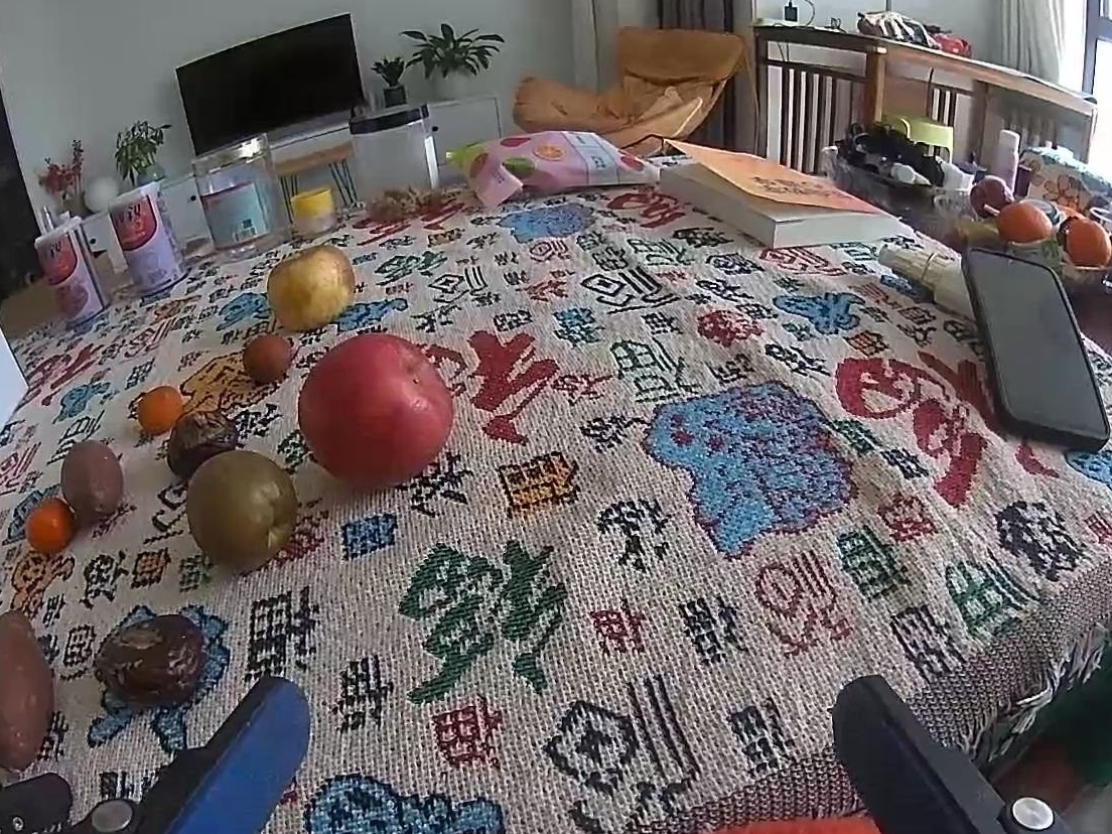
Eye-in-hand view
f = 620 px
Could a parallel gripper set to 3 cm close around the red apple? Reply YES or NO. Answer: NO
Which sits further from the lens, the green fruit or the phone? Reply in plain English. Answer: Ranking the phone and the green fruit by depth, the farther comes out as the phone.
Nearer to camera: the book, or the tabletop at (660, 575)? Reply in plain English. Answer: Weighing the book against the tabletop for camera distance, the nearer is the tabletop.
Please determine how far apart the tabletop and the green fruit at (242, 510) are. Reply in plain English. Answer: distance from the tabletop to the green fruit is roughly 16.2 cm
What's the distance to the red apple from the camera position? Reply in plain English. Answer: The camera is separated from the red apple by 23.4 cm.
